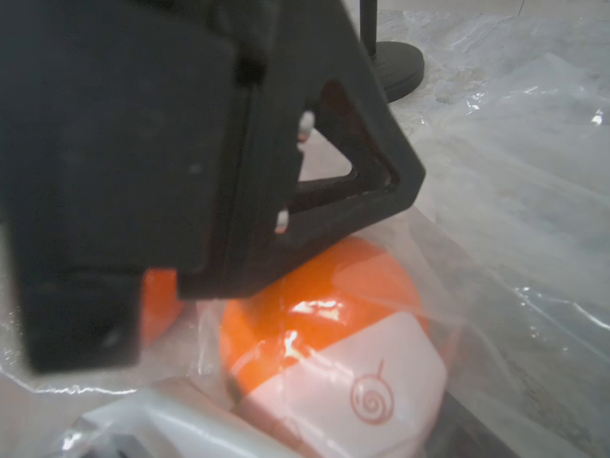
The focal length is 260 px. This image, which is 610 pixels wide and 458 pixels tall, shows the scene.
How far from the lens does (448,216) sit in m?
0.175

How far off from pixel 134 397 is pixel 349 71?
0.307ft

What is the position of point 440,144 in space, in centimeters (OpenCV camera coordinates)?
(11.6, -6.7, 22.3)

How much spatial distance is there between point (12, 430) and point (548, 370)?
0.293 metres

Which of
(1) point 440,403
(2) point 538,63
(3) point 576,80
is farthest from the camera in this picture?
(2) point 538,63

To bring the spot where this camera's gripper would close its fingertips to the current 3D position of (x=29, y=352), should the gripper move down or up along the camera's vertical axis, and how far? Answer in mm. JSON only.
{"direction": "up", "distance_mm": 36}

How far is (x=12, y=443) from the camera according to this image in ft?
0.466

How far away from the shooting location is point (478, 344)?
0.127 metres

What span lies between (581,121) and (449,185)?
0.118m

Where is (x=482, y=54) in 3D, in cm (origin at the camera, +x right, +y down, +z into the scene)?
(20.4, -18.7, 30.4)

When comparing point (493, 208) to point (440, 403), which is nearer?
point (440, 403)

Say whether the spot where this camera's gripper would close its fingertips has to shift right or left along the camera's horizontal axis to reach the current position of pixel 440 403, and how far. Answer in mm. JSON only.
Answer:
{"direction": "right", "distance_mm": 39}

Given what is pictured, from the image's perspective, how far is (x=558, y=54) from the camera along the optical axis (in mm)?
269

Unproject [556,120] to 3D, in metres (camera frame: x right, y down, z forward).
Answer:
(0.201, -0.081, 0.210)

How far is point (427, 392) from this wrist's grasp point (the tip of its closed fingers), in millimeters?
44

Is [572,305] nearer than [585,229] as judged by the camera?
Yes

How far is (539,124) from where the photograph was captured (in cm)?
21.2

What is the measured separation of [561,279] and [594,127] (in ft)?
0.457

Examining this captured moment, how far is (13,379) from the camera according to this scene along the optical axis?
0.168 meters

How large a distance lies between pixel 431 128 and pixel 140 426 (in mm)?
271

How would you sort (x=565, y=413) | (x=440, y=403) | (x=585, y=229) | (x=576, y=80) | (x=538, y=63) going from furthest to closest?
(x=538, y=63), (x=576, y=80), (x=585, y=229), (x=565, y=413), (x=440, y=403)

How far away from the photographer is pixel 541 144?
198 mm

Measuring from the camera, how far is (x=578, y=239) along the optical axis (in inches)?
5.79

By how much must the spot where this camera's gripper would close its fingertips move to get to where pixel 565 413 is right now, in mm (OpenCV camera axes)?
(110, 18, 13)

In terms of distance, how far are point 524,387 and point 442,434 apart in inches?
2.71

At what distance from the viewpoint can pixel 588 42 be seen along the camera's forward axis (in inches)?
10.52
